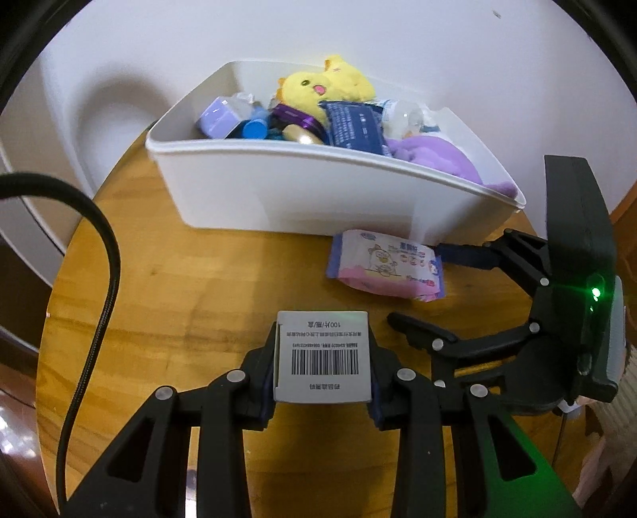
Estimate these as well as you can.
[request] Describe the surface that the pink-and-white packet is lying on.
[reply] A wooden tabletop
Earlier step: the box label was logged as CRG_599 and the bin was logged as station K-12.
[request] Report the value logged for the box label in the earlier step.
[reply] CRG_599
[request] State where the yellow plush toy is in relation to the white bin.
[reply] In the white bin
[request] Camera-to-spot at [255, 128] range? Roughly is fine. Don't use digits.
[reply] One hundred sixty-eight millimetres
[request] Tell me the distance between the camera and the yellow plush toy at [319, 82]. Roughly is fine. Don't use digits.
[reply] Two hundred four millimetres
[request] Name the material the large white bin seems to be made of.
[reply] Plastic
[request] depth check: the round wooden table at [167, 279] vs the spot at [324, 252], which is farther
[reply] The spot at [324, 252]
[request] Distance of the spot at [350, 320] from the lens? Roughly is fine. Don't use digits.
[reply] Ninety millimetres
